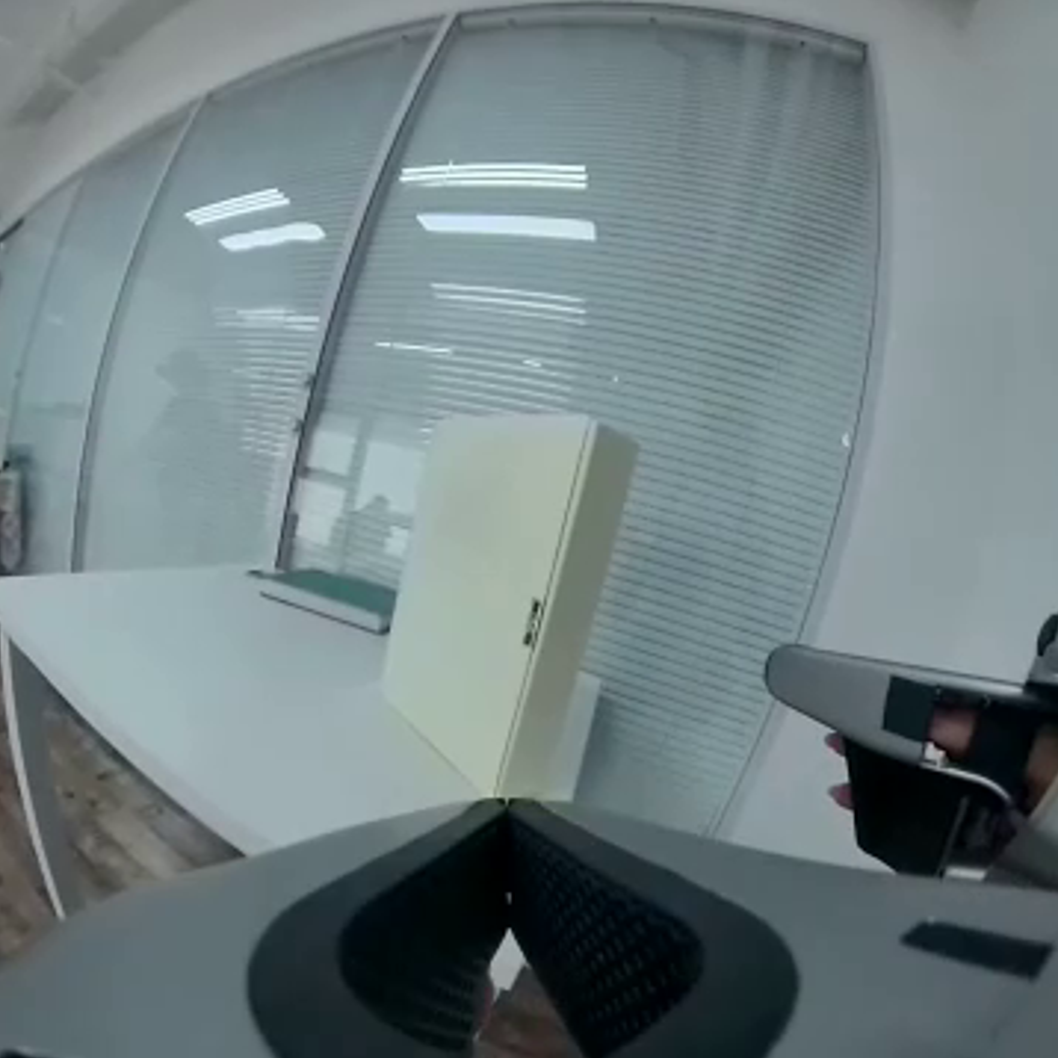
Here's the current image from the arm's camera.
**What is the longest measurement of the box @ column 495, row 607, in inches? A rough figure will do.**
12 inches

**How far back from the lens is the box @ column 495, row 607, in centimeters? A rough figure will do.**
36 centimeters

